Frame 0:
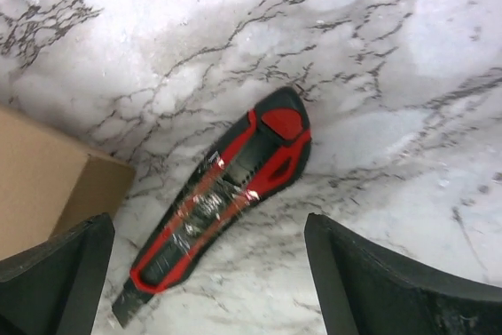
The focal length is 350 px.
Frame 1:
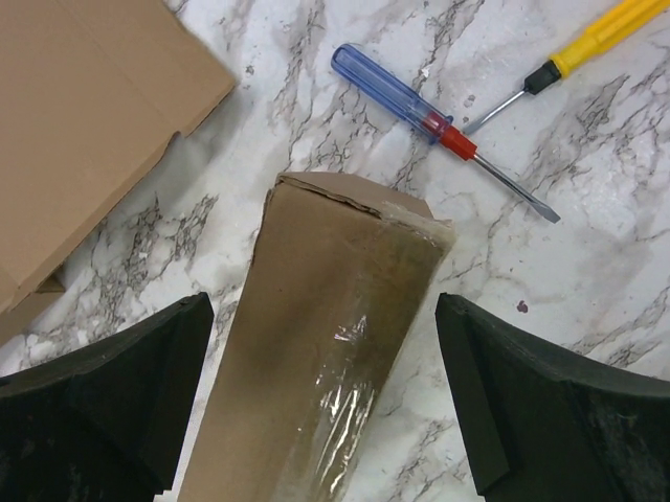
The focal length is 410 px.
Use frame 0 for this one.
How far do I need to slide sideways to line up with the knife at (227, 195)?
right 0.009 m
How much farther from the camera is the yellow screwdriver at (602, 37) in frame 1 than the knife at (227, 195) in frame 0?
0.082 m
